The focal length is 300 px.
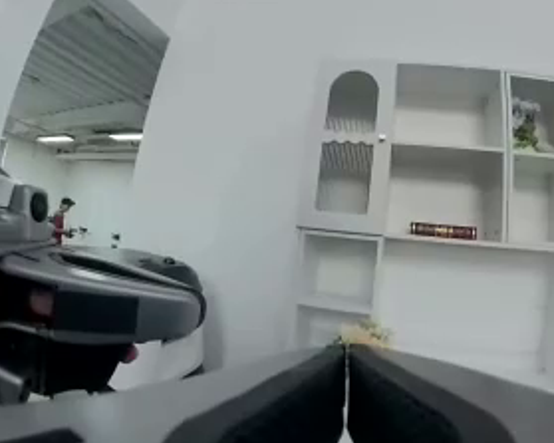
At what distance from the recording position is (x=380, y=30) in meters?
1.223

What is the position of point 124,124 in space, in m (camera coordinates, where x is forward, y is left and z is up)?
(4.088, 2.213, 1.332)

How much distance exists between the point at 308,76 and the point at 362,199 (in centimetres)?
73.9

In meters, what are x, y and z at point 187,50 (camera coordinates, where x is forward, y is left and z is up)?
(1.699, 0.584, 1.025)

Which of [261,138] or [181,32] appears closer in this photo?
[261,138]

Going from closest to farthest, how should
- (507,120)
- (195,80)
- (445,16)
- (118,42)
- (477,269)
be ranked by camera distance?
1. (507,120)
2. (477,269)
3. (445,16)
4. (195,80)
5. (118,42)

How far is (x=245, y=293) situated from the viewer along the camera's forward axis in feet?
4.492

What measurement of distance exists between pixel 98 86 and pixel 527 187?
423.9cm

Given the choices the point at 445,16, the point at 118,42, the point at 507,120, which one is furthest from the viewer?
the point at 118,42

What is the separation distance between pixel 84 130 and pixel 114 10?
378.0 centimetres

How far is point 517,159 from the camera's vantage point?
81.0 cm

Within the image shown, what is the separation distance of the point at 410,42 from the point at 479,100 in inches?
17.03

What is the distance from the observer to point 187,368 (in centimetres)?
111.5

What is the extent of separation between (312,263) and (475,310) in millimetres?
682

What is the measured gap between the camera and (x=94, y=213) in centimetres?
502.6

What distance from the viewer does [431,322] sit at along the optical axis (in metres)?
1.057

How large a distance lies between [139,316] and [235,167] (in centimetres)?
134.5

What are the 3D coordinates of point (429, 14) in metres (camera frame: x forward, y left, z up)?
(1.135, -0.702, 1.014)

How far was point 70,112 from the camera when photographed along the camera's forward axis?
4284mm

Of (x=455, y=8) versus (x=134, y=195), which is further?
(x=134, y=195)

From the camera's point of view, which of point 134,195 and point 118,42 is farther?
point 118,42

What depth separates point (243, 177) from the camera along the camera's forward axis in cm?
142.6

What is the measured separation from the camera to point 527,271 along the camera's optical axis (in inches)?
36.31
